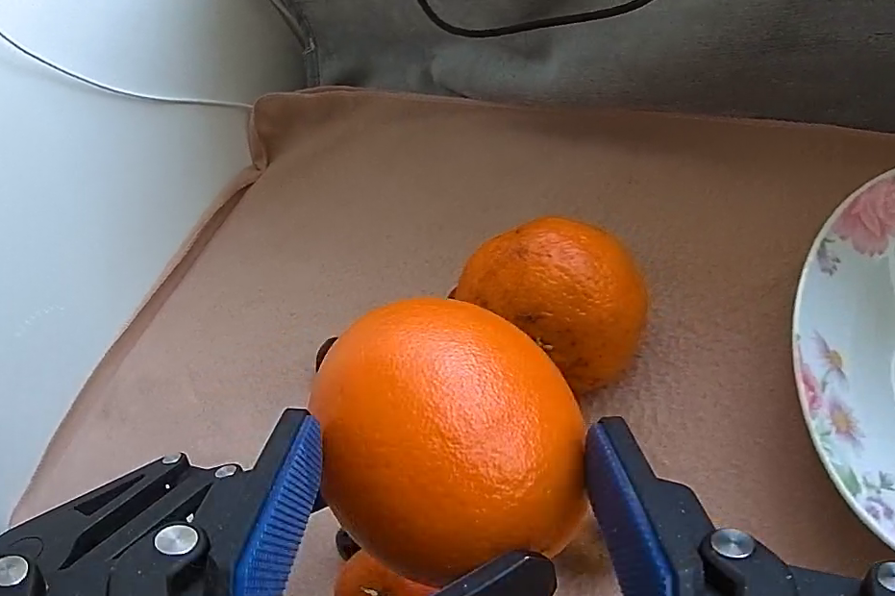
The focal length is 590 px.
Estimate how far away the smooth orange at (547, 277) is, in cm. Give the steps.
True size: about 6.8 cm
Endpoints: (495, 236), (637, 347)
Size in the image = sqrt((637 - 495)^2 + (347 - 236)^2) = 180 px
Distance = focal length * true size / size in the image = 590 * 6.8 / 180 = 22.3 cm
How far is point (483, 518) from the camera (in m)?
0.106
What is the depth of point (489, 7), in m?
0.306
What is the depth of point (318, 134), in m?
0.442
